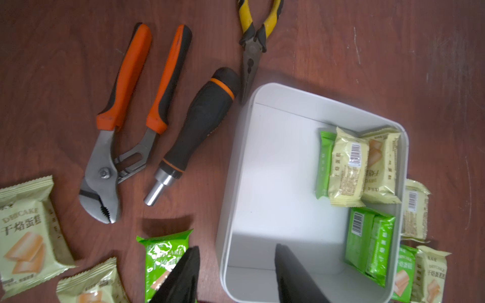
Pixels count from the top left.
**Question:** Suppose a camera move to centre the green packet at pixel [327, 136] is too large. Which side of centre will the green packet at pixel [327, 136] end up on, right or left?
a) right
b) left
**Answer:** b

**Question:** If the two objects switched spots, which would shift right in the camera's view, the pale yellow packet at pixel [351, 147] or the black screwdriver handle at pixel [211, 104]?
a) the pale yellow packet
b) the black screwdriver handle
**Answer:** b

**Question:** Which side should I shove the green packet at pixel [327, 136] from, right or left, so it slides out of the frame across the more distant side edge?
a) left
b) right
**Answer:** b

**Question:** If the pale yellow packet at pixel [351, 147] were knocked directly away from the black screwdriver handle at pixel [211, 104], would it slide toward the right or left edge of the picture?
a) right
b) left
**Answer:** a

